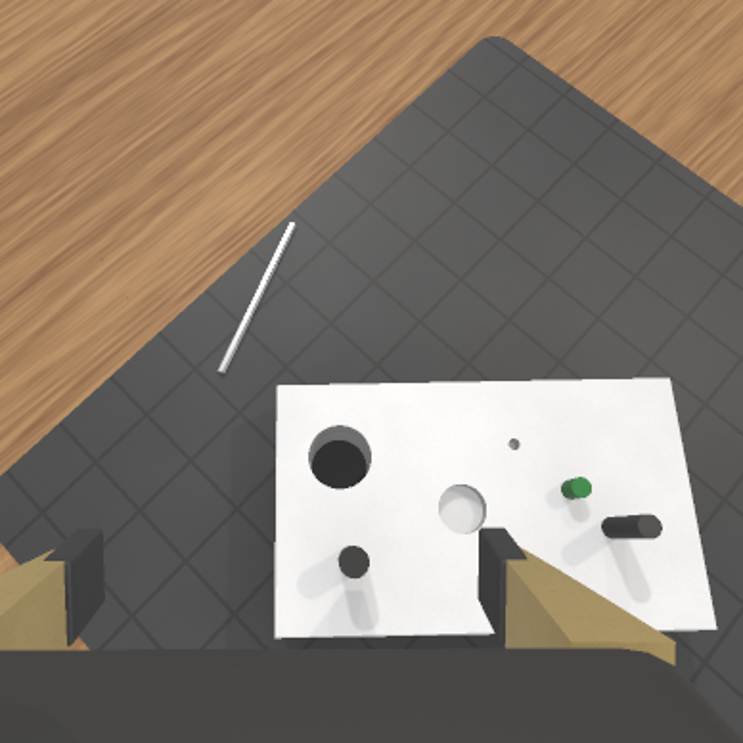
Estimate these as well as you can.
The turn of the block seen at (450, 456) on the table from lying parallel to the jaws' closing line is 1 degree.
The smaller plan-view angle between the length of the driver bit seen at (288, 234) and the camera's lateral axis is 68 degrees.
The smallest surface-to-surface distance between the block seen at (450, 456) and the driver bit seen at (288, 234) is 1 inch.
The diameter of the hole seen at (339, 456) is 1 inch.
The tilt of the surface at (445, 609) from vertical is 90 degrees.
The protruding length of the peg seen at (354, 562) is 1 inch.
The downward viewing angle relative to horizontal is 75 degrees.
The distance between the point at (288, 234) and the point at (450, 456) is 5 inches.
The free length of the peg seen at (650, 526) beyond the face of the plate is 1 inch.
